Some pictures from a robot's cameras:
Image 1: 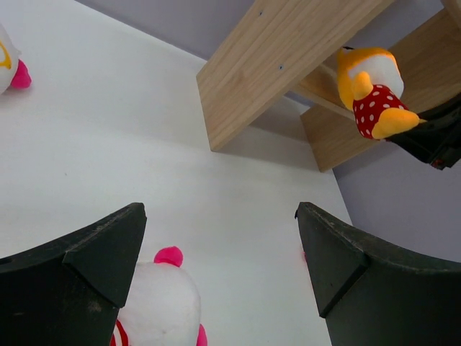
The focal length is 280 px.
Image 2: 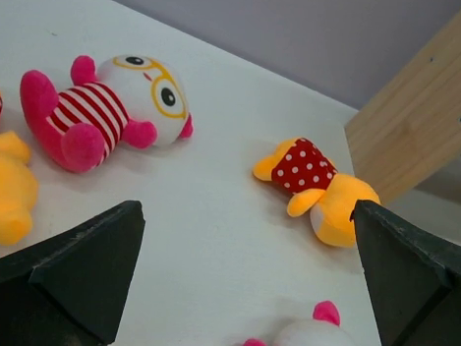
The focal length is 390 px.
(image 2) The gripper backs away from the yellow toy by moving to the left.
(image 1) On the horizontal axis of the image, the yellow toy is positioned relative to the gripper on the right.
